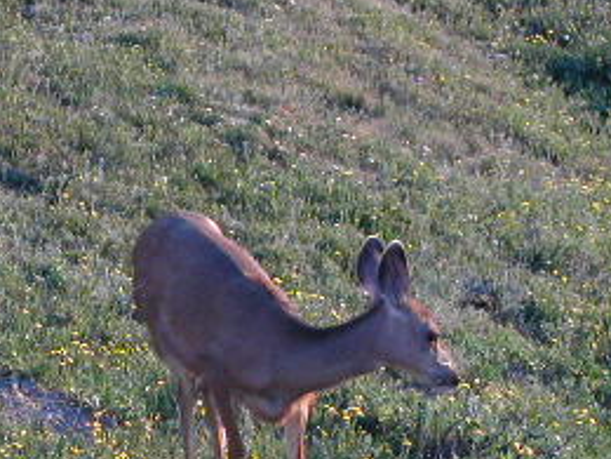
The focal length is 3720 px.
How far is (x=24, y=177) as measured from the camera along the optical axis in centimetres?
2765

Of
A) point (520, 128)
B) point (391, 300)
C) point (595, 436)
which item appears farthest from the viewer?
point (520, 128)

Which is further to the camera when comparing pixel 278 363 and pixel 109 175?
pixel 109 175

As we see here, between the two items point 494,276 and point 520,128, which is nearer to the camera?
point 494,276

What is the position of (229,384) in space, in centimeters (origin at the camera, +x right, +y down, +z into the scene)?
(-36, 74, 1773)

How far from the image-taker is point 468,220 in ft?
93.3

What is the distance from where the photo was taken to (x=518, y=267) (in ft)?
88.2

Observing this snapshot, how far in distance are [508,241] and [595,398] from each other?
495 cm

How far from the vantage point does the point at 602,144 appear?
33978 mm

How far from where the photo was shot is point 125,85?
3093 cm

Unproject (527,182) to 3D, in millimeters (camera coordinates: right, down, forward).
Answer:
(1843, -390, 30934)

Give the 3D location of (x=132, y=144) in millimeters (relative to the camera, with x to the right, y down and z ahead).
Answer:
(-1340, -657, 28829)

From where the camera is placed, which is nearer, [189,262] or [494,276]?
[189,262]

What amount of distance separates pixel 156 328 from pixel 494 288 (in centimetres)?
737

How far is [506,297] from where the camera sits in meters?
25.9

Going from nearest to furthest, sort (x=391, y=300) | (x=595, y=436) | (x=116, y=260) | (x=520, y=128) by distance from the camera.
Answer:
(x=391, y=300) < (x=595, y=436) < (x=116, y=260) < (x=520, y=128)

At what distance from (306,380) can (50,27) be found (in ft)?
53.0

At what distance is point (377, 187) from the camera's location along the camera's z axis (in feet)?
96.0

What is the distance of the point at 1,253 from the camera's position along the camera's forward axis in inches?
963

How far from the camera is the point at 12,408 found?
2024 centimetres

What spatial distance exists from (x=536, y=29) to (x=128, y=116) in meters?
10.2

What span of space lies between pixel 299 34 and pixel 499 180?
5.28 m

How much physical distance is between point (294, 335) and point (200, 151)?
11.5 meters
